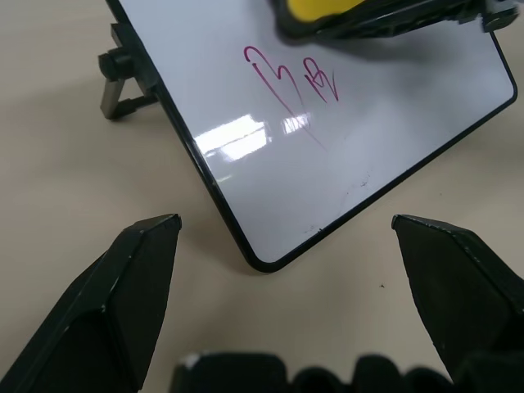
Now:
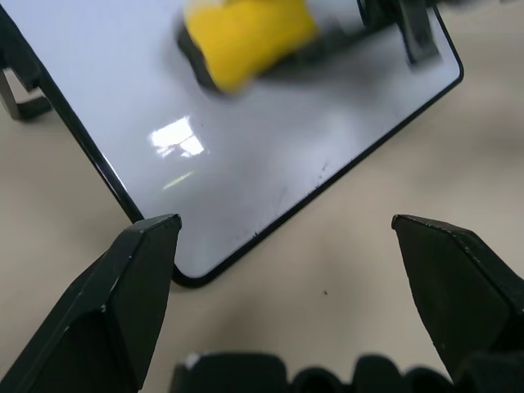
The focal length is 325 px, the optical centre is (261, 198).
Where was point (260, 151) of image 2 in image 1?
[327, 157]
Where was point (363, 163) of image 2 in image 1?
[417, 174]
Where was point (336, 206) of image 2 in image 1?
[391, 211]
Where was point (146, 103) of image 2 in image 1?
[236, 110]
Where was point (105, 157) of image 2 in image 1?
[202, 154]
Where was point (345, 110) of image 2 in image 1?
[403, 124]
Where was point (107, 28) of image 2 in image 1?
[209, 45]
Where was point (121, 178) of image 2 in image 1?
[213, 172]
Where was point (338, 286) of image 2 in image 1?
[394, 282]
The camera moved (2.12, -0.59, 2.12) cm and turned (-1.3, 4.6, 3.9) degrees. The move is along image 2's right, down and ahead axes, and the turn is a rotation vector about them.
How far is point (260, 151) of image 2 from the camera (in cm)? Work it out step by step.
Same point in image 1: (327, 157)
Lens distortion: small
Corrected for the turn = (327, 157) rotated by (1.3, -4.6, -3.9) degrees = (297, 147)
Shift in x = 297 - 260 = 37 px
Pixels from centre = 297 - 261 = 36 px
Depth = (focal length × move right - pixels from centre × move ahead) / shift = (325 × 2.12 - 36 × 2.12) / 37 = (689 - 76.32) / 37 = 612.68 / 37 = 16.6 cm
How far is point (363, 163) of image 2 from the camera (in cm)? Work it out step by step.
Same point in image 1: (417, 174)
Lens distortion: small
Corrected for the turn = (417, 174) rotated by (1.3, -4.6, -3.9) degrees = (384, 158)
Shift in x = 384 - 363 = 21 px
Pixels from centre = 384 - 261 = 123 px
Depth = (focal length × move right - pixels from centre × move ahead) / shift = (325 × 2.12 - 123 × 2.12) / 21 = (689 - 260.76) / 21 = 428.24 / 21 = 20.4 cm
